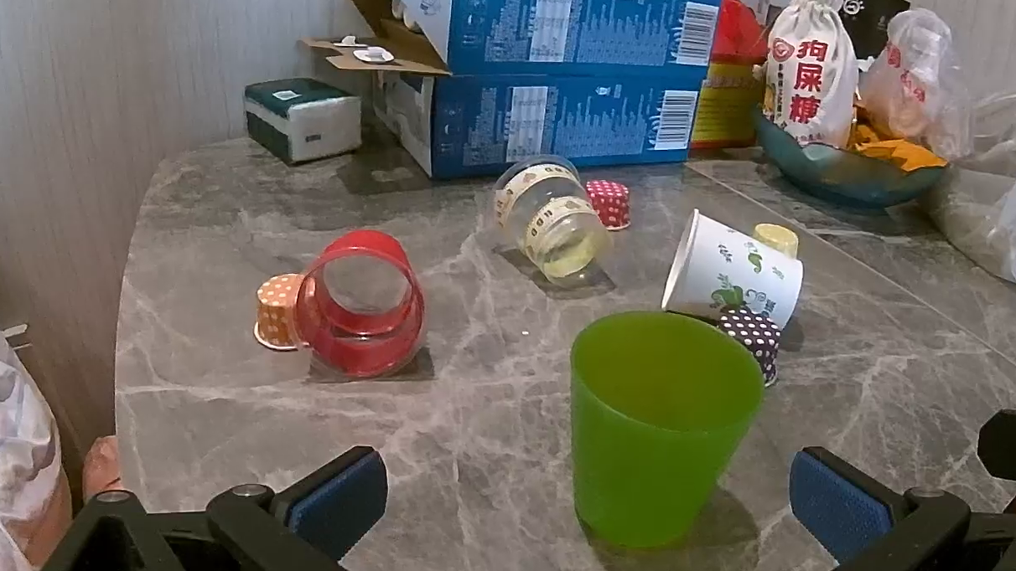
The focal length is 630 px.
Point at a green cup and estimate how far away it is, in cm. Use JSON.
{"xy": [668, 393], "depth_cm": 26.9}
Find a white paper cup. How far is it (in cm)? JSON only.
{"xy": [719, 269], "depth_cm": 38.9}
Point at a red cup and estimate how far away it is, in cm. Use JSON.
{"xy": [360, 341], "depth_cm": 33.7}
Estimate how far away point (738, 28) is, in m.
0.694
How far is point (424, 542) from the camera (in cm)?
24.8
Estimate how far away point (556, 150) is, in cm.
63.2
